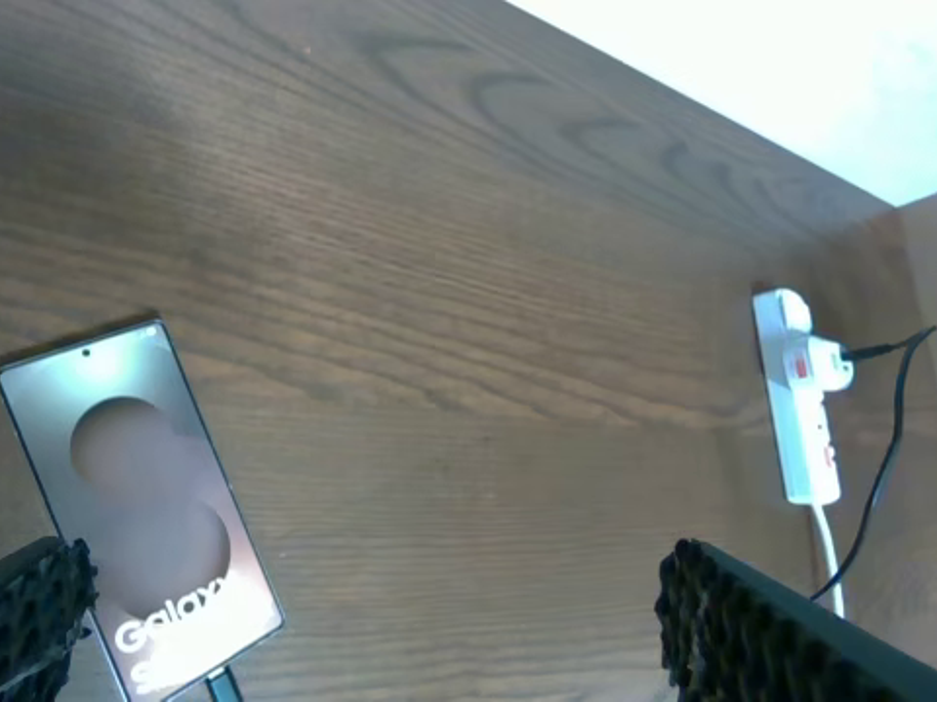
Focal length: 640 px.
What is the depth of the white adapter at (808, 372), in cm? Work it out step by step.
Real span ≈ 20.3 cm
Edge pixels: (794, 290), (831, 502)
Span in the image = √((831 − 794)² + (502 − 290)²) = 215 px
Depth = focal length × real span / span in the image = 640 × 20.3 / 215 = 60.4 cm
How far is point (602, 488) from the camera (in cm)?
46.2
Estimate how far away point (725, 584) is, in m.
0.085
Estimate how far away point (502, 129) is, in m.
0.490
